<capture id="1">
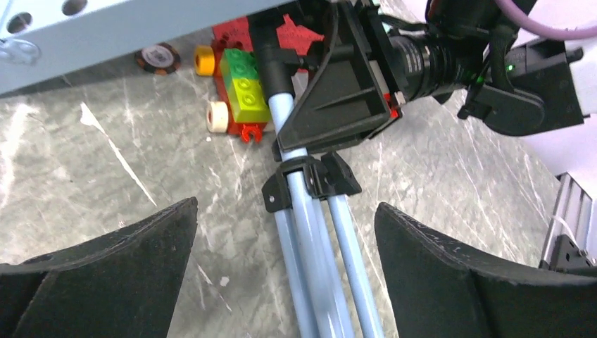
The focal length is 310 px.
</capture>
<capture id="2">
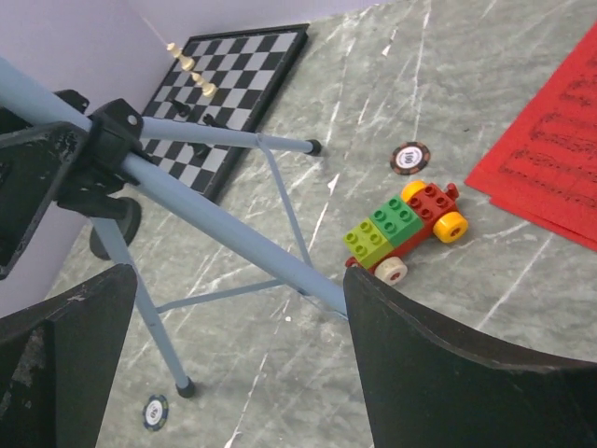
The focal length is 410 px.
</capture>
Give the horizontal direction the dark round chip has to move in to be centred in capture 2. left
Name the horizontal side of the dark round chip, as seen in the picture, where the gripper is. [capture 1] right
